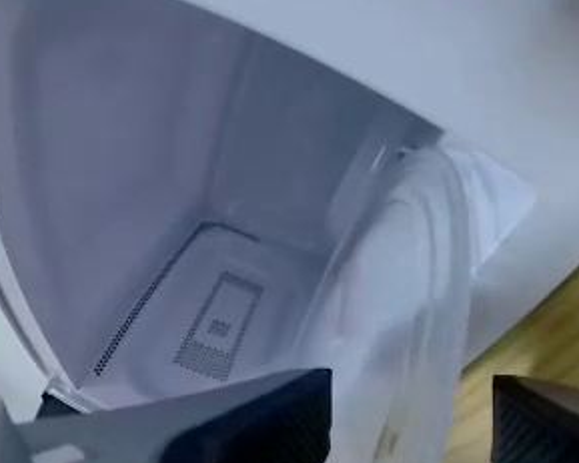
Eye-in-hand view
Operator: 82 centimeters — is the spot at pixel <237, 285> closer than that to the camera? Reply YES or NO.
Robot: YES.
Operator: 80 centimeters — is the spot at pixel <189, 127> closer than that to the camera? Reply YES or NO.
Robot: YES.
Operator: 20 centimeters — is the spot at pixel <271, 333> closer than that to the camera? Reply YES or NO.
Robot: NO.
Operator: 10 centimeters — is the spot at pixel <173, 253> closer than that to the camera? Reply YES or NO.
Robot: NO.
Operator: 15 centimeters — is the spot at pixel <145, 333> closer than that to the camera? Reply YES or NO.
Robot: NO.
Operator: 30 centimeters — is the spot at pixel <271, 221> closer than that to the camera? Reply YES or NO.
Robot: NO.
